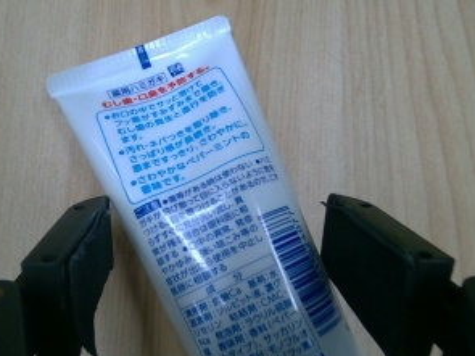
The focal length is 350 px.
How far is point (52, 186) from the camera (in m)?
0.113
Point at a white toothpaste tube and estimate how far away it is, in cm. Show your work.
Pixel: (210, 200)
Edges: (140, 260), (295, 197)
Apparent size = sqrt((295 - 140)^2 + (260 - 197)^2) = 167 px
Physical size ≈ 4.6 cm
Distance = focal length * physical size / apparent size = 350 * 4.6 / 167 = 9.6 cm
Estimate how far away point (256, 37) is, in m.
0.123
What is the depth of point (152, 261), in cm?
9.3
